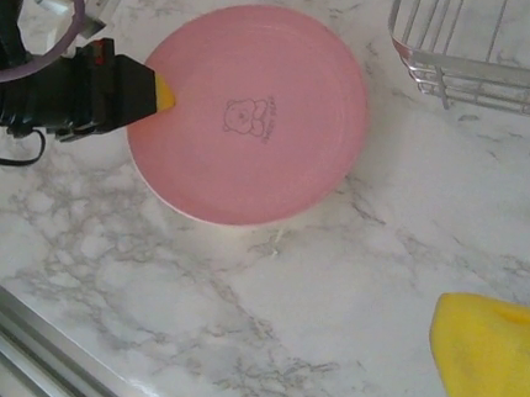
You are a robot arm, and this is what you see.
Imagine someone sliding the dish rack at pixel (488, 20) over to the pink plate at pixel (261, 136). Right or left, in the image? Left.
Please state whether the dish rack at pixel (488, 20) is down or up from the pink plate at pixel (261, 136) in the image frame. Up.
